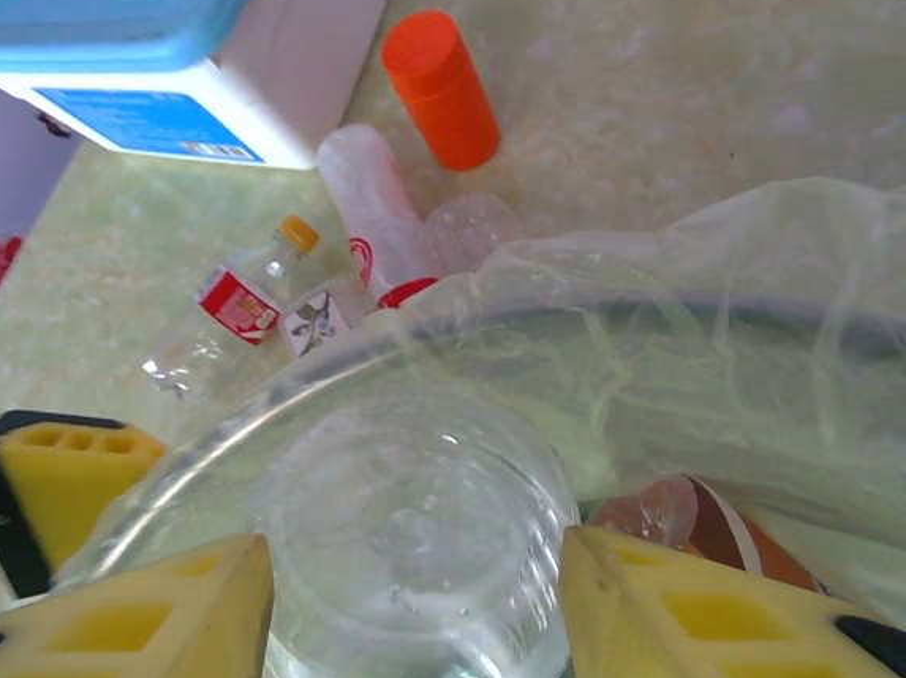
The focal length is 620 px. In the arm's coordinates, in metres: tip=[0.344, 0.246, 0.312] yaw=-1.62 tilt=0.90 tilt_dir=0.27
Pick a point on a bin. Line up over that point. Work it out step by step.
Bin: pixel (717, 324)
Going straight down, the gripper lands at: (609, 570)
Offset right in the image ≈ 0.049 m
Offset up in the image ≈ 0.034 m
Image right, in the arm's axes = (cos(yaw), sin(yaw)) = (cos(-1.62), sin(-1.62)) = (-0.049, -0.999)
Image up, in the arm's axes = (-sin(yaw), cos(yaw)) = (0.999, -0.049)
Move = offset right × image right + offset up × image up = 0.049 × (-0.049, -0.999) + 0.034 × (0.999, -0.049) = (0.032, -0.051) m
Goal = tip + move = (0.344, 0.246) + (0.032, -0.051) = (0.376, 0.195) m
Length of the move = √(0.032² + (-0.051)²) = 0.060 m
Already lined up (within 0.02 m)? 0.060 ≥ 0.02, so no
